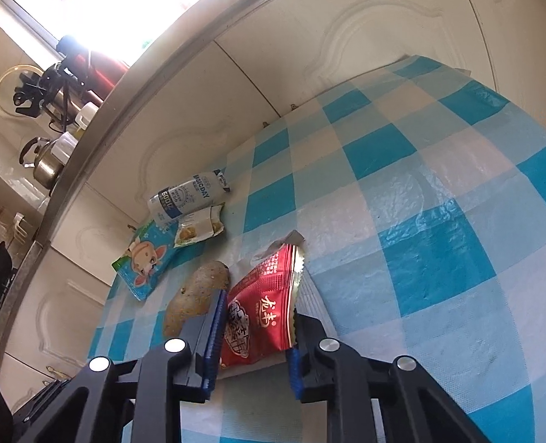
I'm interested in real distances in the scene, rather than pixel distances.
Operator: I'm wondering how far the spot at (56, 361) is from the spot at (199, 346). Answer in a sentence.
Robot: The distance is about 33.3 in.
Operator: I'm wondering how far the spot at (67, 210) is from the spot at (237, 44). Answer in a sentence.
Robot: The distance is about 22.4 in.
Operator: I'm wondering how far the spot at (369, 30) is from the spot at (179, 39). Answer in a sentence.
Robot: The distance is about 10.1 in.
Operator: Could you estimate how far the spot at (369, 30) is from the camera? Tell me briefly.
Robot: Roughly 10.3 in.
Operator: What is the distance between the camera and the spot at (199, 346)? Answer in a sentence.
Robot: Its depth is about 3.0 in.
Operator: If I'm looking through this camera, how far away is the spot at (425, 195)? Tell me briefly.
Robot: Estimated at 5.5 in.
